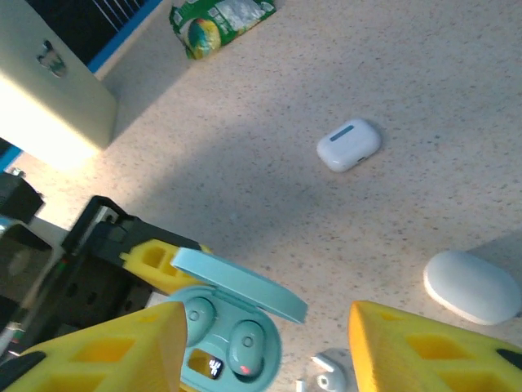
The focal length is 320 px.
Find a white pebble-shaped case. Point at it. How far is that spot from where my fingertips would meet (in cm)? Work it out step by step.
Where the fingertips would meet: pixel (266, 318), depth ~ 9.3 cm
White pebble-shaped case: pixel (473, 286), depth ~ 21.9 cm
Ahead = object depth - fingertip depth = 21.9 - 9.3 = 12.6 cm
Right of the fingertips ~ 14.5 cm
Down from the fingertips ~ 2.6 cm
Distance = sqrt(ahead**2 + right**2 + down**2) = sqrt(12.6**2 + 14.5**2 + 2.6**2) = 19.4 cm
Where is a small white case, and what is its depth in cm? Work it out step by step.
Pixel: (349, 145)
Edge pixels: (323, 162), (375, 128)
Apparent span = sqrt((375 - 323)**2 + (162 - 128)**2) = 62 px
Real span ~ 6.2 cm
Distance from the camera = focal length * real span / apparent span = 320 * 6.2 / 62 = 32.0 cm
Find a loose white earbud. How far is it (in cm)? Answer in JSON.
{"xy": [326, 377], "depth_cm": 23.3}
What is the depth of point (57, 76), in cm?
41.2
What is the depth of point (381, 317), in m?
0.078
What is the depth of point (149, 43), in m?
0.587
